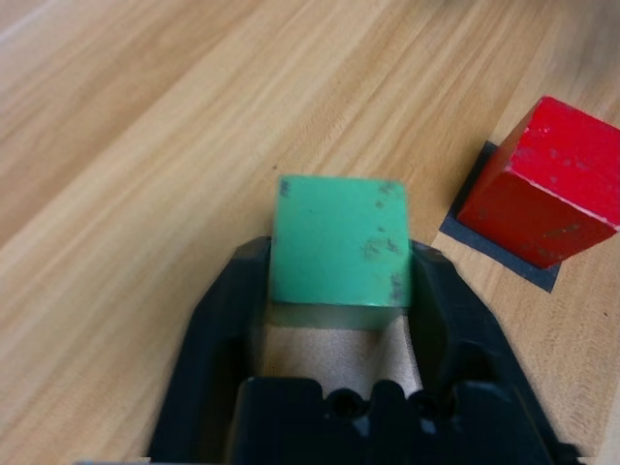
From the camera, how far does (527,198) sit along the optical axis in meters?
0.124

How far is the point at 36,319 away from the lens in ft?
0.425

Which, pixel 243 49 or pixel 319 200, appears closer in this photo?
pixel 319 200

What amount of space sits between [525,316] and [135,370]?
138mm

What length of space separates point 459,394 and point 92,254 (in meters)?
0.131

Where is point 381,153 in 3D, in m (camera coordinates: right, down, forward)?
(0.031, -0.036, 0.165)

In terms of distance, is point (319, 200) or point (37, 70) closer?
point (319, 200)

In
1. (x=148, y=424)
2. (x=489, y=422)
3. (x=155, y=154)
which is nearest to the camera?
(x=489, y=422)

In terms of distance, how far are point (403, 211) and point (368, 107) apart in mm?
87

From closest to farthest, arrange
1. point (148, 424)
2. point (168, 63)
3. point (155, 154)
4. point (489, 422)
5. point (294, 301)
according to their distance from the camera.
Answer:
point (489, 422) → point (294, 301) → point (148, 424) → point (155, 154) → point (168, 63)

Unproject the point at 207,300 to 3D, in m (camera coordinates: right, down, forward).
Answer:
(-0.022, 0.014, 0.084)

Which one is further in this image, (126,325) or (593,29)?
(593,29)

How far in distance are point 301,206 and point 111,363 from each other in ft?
0.271

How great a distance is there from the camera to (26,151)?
157 mm

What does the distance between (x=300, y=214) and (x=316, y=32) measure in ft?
0.434

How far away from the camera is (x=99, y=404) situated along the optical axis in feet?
0.393

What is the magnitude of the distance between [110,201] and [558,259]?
0.170 metres

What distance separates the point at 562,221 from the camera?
124 millimetres

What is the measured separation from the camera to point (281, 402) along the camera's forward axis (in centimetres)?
6.0

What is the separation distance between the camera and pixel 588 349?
136 mm

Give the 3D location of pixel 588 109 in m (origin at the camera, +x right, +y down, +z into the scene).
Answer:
(0.134, -0.061, 0.183)

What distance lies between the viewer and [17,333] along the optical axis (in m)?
0.127

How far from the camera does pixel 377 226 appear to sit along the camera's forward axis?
105 millimetres
